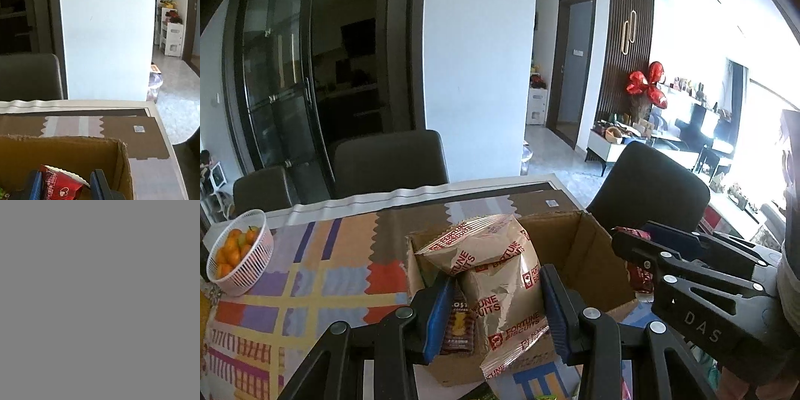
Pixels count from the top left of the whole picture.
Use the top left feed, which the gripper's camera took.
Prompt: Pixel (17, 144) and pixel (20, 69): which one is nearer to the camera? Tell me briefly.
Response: Pretty sure it's pixel (17, 144).

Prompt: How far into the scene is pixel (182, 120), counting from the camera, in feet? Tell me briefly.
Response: 5.9 ft or so.

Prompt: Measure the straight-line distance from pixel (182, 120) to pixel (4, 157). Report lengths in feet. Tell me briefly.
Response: The distance is about 5.8 ft.

